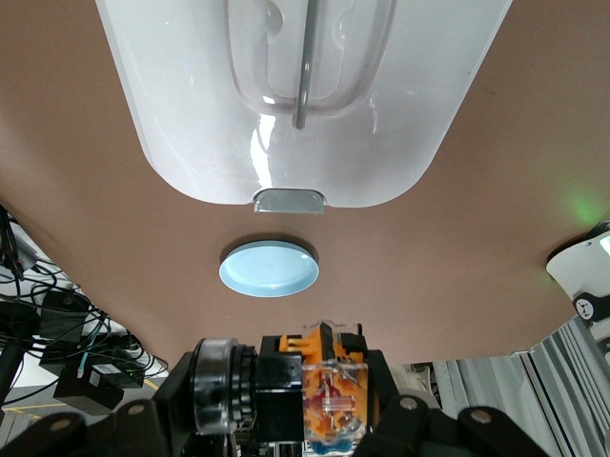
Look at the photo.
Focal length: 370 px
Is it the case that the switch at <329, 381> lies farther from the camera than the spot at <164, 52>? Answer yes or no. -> No
